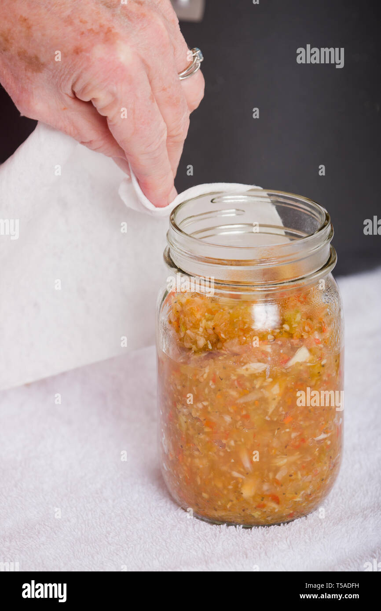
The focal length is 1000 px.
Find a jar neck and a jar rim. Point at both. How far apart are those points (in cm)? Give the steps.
Jar neck: at (251, 239), depth: about 47.1 cm
Jar rim: at (249, 195), depth: about 46.1 cm
Difference in the image plane: about 1.9 cm
Depth difference = 47.1 - 46.1 = 1.0 cm
Total distance = sqrt(difference in the image plane^2 + depth difference^2) = sqrt(1.9^2 + 1.0^2) = 2.1 cm
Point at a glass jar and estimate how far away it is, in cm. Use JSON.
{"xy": [249, 357], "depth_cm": 40.6}
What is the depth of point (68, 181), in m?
0.491
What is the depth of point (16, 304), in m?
0.504
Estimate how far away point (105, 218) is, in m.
0.502
